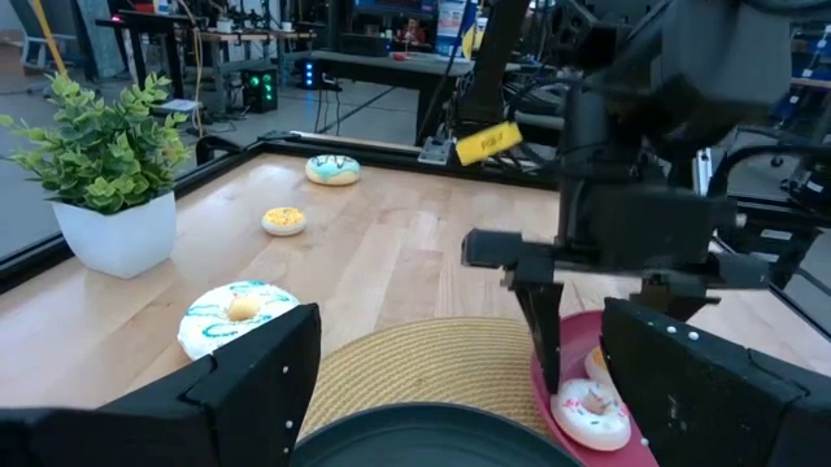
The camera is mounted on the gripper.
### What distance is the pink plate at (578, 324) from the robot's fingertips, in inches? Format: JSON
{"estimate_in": 10.9}

